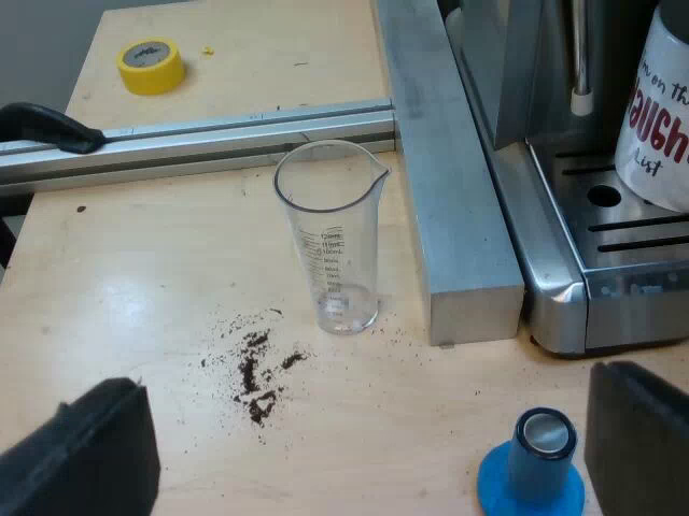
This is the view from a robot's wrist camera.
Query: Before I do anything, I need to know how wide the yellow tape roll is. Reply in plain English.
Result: Best guess: 5.4 cm.
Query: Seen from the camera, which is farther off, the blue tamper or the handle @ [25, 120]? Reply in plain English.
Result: It would be the handle.
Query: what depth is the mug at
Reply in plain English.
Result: About 35.1 cm from the camera.
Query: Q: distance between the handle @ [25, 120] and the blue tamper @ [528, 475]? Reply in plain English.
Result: Approximately 45.2 cm.
